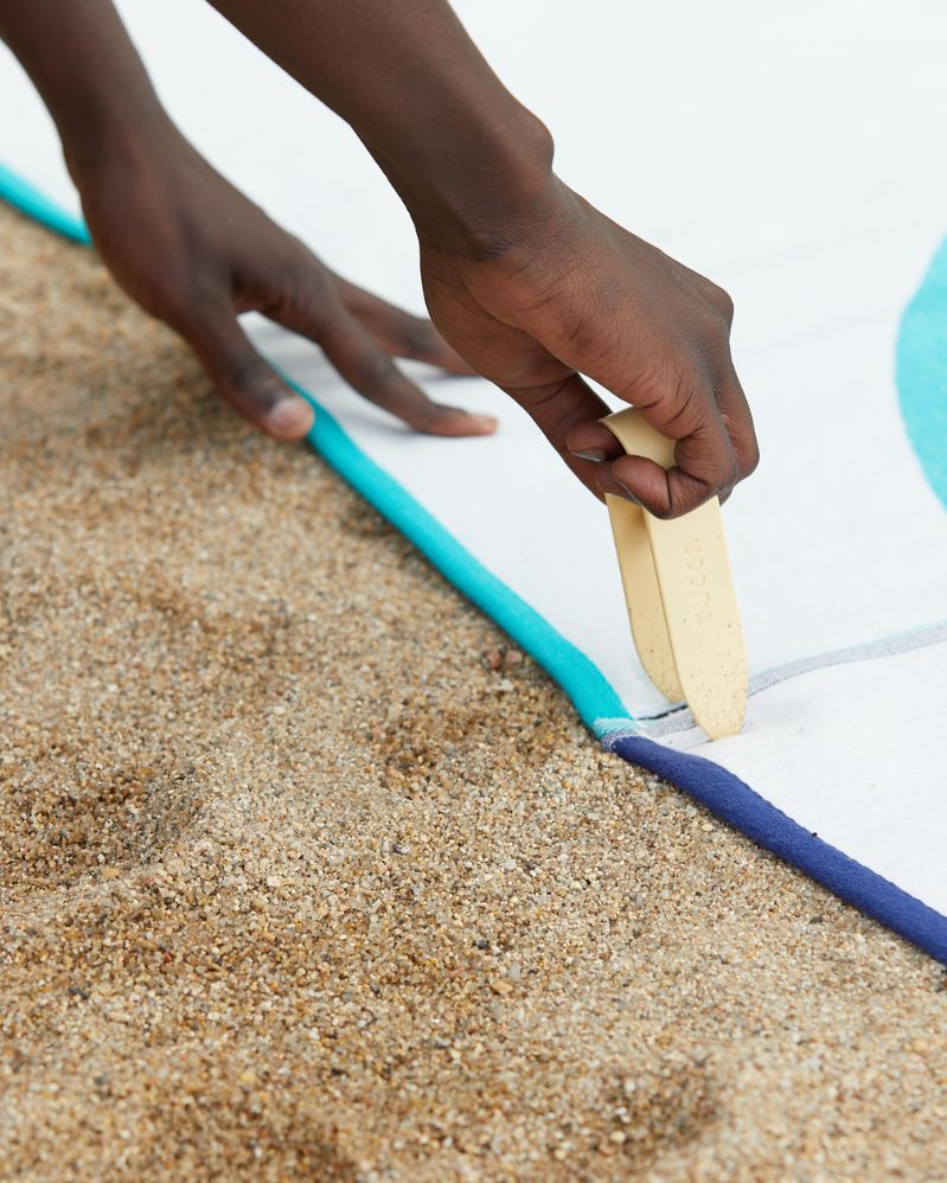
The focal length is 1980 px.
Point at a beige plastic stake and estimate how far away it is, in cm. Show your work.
Position in the image: (680, 593)
Endpoints: (626, 410), (721, 737)
Apparent size = √((721 − 626)² + (737 − 410)²) = 341 px
True size ≈ 13.0 cm
Depth = focal length × true size ÷ apparent size = 1980 × 13.0 ÷ 341 = 75.5 cm
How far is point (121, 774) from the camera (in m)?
0.770
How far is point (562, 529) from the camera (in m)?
0.882
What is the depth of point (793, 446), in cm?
90.2
